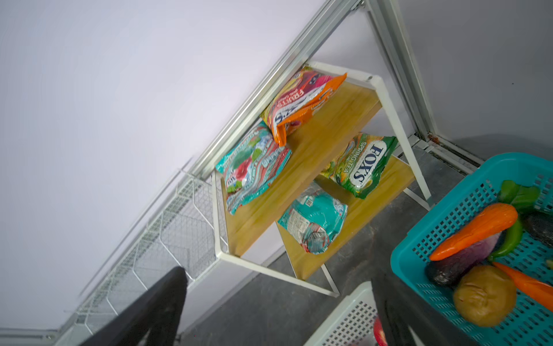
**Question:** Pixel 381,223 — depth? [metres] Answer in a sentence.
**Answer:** It's 0.486 m away.

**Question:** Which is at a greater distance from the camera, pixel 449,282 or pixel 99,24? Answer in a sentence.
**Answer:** That's pixel 449,282.

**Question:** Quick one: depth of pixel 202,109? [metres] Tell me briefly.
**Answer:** 0.378 m or so.

